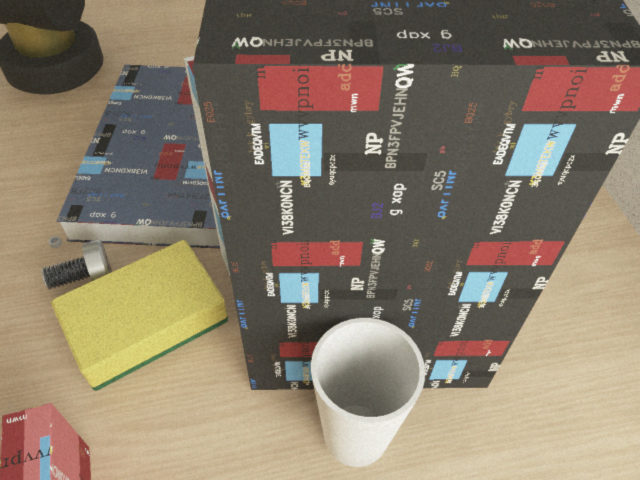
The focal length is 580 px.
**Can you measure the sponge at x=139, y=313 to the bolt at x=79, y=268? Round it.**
They're about 0.08 meters apart.

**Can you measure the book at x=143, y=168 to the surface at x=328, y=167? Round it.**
They're about 0.34 meters apart.

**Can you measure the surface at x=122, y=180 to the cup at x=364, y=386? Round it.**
They're about 0.30 meters apart.

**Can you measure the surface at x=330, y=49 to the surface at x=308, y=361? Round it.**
They're about 0.24 meters apart.

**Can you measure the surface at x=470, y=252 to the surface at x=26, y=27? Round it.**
They're about 0.55 meters apart.

